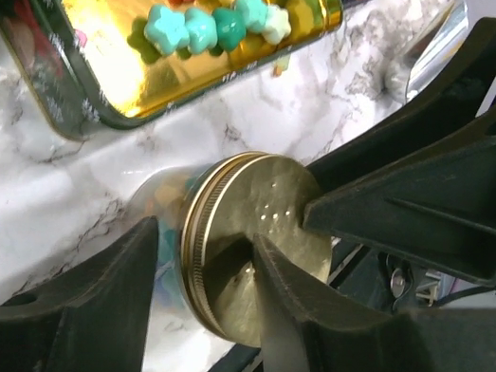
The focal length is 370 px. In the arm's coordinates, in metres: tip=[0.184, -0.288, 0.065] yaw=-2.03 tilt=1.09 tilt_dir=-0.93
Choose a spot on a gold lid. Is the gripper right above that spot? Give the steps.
Gold lid: pixel (258, 193)
Going straight down, the gripper lands at: (201, 244)
Gap right in the image ≈ 0.017 m
Gap up in the image ≈ 0.020 m
Image right, in the arm's axes = (cos(yaw), sin(yaw)) = (cos(-2.03), sin(-2.03)) = (-0.443, -0.896)
Image up, in the arm's axes = (-sin(yaw), cos(yaw)) = (0.896, -0.443)
Move = gap right × image right + gap up × image up = 0.017 × (-0.443, -0.896) + 0.020 × (0.896, -0.443) = (0.010, -0.024) m
Goal = tip + move = (0.184, -0.288) + (0.010, -0.024) = (0.194, -0.312) m
Distance to move = √(0.010² + (-0.024)²) = 0.026 m
Lined up (within 0.02 m)? 0.026 ≥ 0.02, so no
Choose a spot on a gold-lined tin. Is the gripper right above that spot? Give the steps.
Gold-lined tin: pixel (108, 5)
Going straight down, the gripper lands at: (201, 244)
Gap right in the image ≈ -0.020 m
Gap up in the image ≈ 0.112 m
Image right, in the arm's axes = (cos(yaw), sin(yaw)) = (cos(-2.03), sin(-2.03)) = (-0.443, -0.896)
Image up, in the arm's axes = (-sin(yaw), cos(yaw)) = (0.896, -0.443)
Move = gap right × image right + gap up × image up = -0.020 × (-0.443, -0.896) + 0.112 × (0.896, -0.443) = (0.109, -0.032) m
Goal = tip + move = (0.184, -0.288) + (0.109, -0.032) = (0.293, -0.320) m
Distance to move = √(0.109² + (-0.032)²) = 0.114 m
Lined up (within 0.02 m)? 0.114 ≥ 0.02, so no
